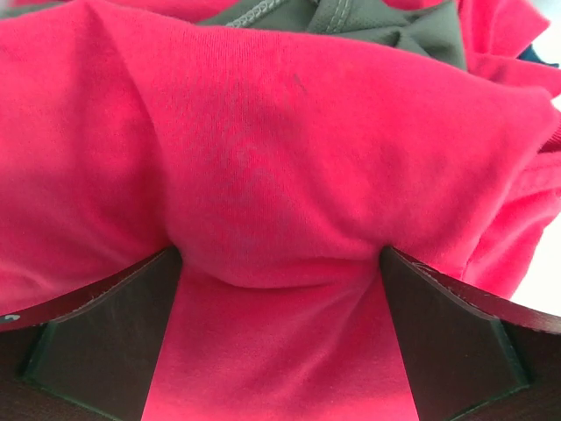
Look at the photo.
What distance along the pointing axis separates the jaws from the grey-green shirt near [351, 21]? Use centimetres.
About 7.3cm.
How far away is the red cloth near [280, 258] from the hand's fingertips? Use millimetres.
It measures 17mm.
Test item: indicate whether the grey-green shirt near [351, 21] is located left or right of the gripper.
Confirmed: right.
